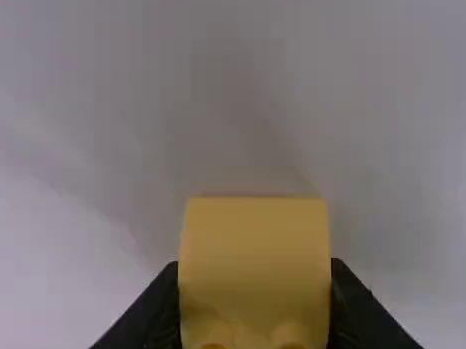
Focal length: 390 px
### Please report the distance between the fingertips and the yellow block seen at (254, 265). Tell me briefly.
The distance separating the yellow block seen at (254, 265) from the fingertips is 0.7 in.

